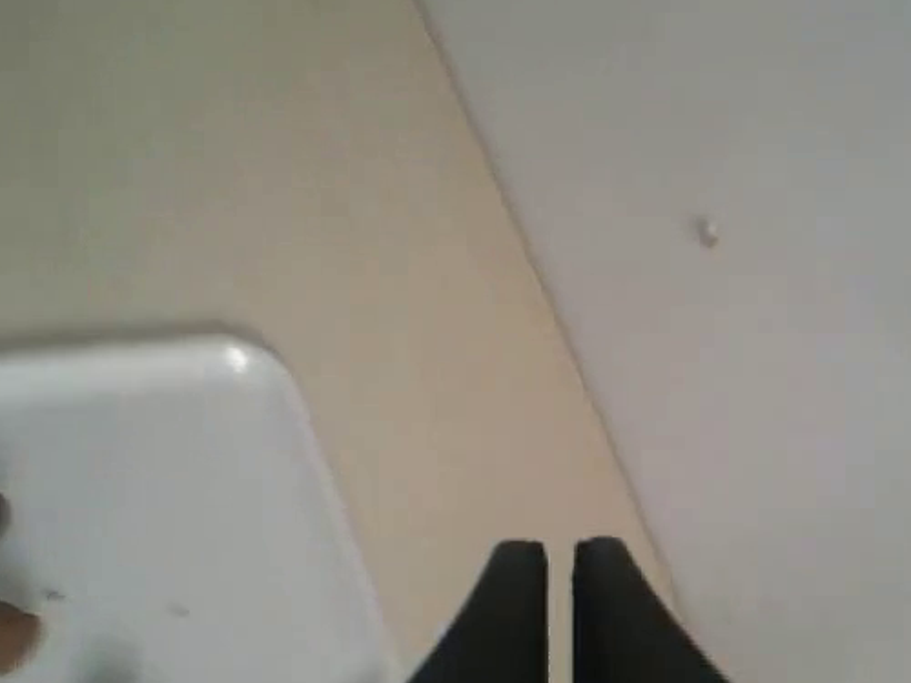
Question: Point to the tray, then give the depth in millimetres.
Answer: (x=188, y=483), 375 mm

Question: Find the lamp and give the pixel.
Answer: Not in this picture.

